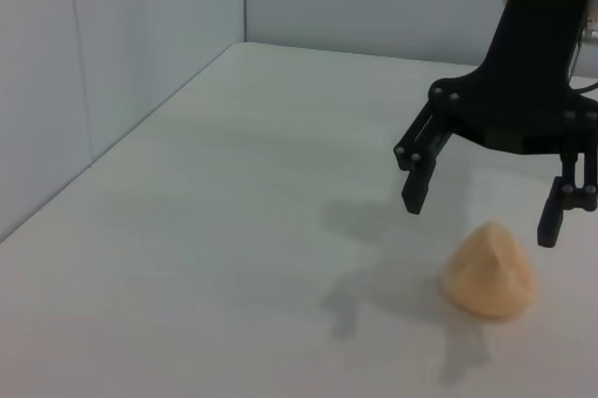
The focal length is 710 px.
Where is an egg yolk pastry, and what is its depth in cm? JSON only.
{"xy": [490, 270], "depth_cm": 44.3}
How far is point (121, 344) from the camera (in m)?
0.437
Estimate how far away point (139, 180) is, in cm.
61.3
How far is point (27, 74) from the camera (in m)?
0.519
